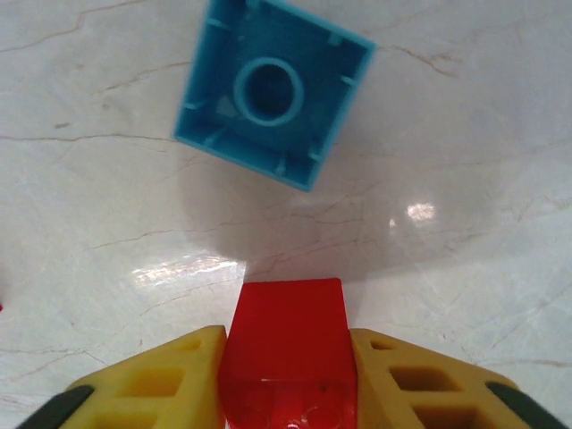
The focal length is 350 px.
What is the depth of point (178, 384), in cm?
7.1
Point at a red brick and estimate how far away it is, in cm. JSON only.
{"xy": [286, 313], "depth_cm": 9.6}
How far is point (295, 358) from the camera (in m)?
0.08
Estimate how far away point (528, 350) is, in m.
0.12
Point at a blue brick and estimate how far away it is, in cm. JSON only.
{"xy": [273, 89], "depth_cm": 8.7}
